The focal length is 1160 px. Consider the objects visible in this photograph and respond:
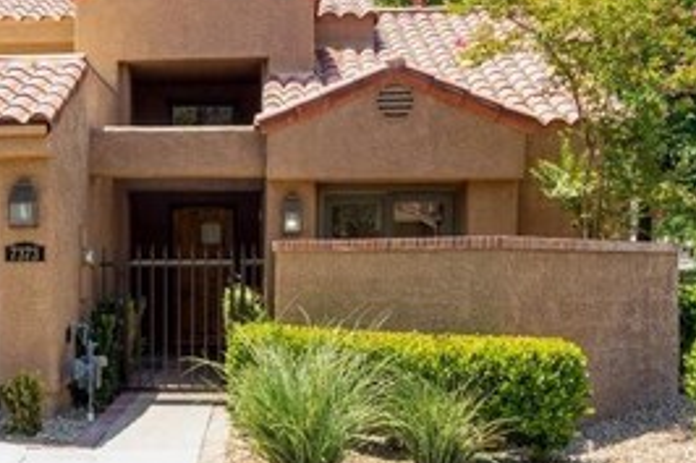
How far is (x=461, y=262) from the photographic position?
42.5 feet

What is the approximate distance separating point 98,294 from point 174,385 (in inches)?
69.2

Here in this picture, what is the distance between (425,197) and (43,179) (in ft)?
20.8

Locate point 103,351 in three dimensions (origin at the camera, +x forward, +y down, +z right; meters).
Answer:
(14.34, 1.52, -3.08)

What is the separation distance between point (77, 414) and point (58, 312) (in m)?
1.25

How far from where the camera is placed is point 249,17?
63.4ft

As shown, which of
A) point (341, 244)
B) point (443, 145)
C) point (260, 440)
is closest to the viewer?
point (260, 440)

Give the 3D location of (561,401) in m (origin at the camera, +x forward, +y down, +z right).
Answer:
(11.10, 1.59, 1.95)

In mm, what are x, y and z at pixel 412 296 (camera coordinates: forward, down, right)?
(12988, 726, 687)

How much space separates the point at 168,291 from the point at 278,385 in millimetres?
8766

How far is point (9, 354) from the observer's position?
12.7 m

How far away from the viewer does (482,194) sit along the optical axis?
55.7ft

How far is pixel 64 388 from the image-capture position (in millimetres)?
13431

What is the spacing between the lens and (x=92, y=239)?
15985 millimetres

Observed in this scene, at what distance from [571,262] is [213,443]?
14.4ft

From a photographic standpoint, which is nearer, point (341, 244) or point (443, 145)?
point (341, 244)

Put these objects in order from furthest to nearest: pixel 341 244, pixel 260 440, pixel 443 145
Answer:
pixel 443 145
pixel 341 244
pixel 260 440

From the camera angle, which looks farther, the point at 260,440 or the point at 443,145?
the point at 443,145

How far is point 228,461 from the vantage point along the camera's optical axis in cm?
1102

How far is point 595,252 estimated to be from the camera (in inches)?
525

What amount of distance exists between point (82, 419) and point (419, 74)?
683 centimetres

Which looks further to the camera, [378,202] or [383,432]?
[378,202]

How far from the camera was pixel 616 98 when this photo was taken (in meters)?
15.7
